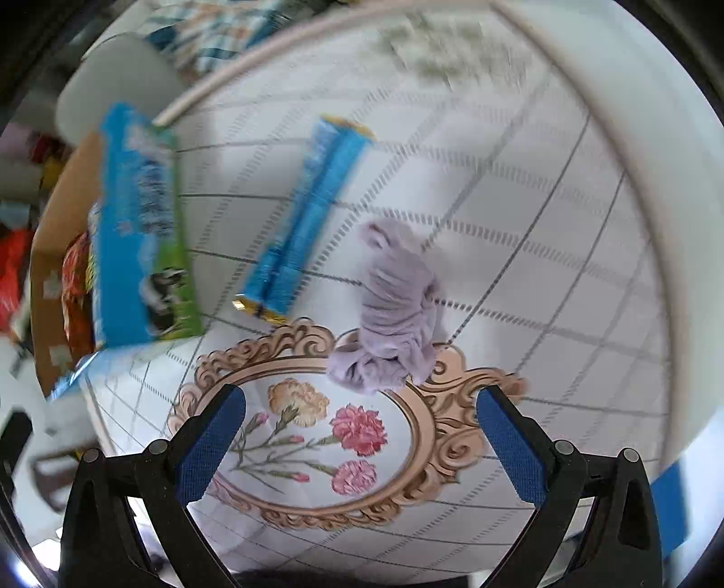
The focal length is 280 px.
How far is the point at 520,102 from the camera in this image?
0.161 m

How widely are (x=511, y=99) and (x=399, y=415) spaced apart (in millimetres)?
278

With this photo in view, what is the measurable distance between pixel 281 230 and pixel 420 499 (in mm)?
244

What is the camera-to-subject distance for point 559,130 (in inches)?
6.11

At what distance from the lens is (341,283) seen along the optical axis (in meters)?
0.199

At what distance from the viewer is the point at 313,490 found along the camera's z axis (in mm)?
212

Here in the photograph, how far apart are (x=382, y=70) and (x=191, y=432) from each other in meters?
0.287

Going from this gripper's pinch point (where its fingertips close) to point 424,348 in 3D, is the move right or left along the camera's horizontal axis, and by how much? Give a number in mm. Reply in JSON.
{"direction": "right", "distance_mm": 41}

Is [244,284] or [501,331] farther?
[244,284]

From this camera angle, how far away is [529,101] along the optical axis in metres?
0.159

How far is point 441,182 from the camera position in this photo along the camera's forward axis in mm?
181

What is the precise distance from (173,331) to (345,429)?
0.513 ft

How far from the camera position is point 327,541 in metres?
0.213

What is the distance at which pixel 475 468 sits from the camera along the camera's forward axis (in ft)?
0.598

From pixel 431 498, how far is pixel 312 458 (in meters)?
0.108

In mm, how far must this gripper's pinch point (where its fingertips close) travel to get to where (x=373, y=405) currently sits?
78

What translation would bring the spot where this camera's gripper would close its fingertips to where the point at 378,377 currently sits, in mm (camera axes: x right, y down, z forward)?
(11, 10, 50)

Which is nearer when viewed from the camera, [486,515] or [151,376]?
[486,515]

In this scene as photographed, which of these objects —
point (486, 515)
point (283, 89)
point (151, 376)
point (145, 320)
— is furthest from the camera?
point (151, 376)

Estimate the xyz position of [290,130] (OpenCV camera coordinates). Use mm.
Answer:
(-61, -154, 203)

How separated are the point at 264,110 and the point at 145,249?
0.168 m

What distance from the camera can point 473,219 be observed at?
0.178 meters

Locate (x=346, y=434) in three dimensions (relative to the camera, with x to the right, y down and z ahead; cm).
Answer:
(-1.0, 10.0, 20.3)

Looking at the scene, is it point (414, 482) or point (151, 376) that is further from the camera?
point (151, 376)

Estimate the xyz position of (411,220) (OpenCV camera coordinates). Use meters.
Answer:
(0.036, -0.061, 0.187)

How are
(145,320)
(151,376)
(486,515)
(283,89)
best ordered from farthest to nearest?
(151,376)
(283,89)
(486,515)
(145,320)

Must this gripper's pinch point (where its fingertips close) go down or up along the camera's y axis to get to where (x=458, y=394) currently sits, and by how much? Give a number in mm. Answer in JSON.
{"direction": "down", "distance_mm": 26}
